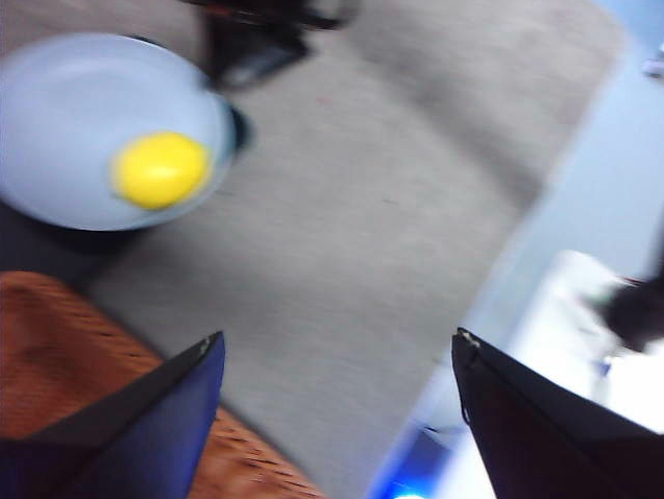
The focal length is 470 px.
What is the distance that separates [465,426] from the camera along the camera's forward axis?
41.2 centimetres

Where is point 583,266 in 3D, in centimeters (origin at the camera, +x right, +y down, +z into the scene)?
(26.9, 1.8, 50.4)

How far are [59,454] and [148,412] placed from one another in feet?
0.07

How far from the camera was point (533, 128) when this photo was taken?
574 millimetres

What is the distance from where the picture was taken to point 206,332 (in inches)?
15.70

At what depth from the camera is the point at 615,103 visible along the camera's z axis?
2.049 feet

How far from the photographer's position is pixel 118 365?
32.6 cm

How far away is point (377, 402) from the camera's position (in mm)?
404

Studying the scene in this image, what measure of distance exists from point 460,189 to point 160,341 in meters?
0.34

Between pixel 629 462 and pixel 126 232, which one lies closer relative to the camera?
pixel 629 462

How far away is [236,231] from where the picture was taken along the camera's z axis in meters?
0.44

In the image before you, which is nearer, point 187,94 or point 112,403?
point 112,403

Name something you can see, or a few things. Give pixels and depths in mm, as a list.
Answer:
- lemon [157,171]: 389 mm
- plate [62,113]: 449 mm
- basket [51,342]: 355 mm

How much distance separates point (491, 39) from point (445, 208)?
0.911ft

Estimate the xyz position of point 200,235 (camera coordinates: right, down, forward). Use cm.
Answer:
(-11.9, -1.3, 43.2)

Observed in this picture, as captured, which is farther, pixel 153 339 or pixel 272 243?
pixel 272 243

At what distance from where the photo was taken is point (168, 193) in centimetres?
39.7

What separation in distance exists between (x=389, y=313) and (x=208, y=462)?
196 millimetres
